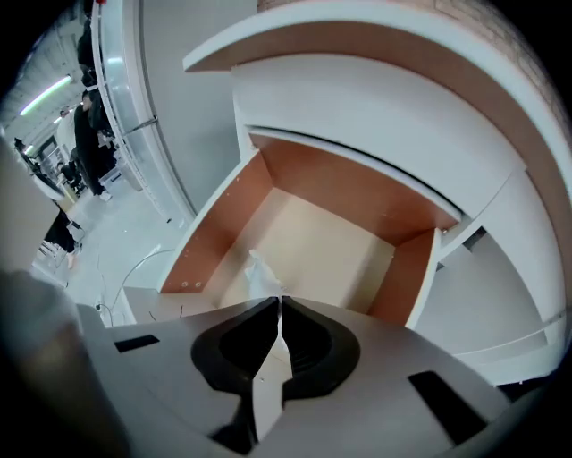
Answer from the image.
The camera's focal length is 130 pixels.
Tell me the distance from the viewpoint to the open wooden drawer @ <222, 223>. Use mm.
about 204mm
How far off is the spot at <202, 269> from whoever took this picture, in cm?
about 20.4cm
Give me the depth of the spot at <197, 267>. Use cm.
about 19.4cm
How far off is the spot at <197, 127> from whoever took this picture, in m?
about 0.365m
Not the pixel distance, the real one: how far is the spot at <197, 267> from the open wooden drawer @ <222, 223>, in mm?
about 86mm
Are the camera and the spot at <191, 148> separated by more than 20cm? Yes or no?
yes
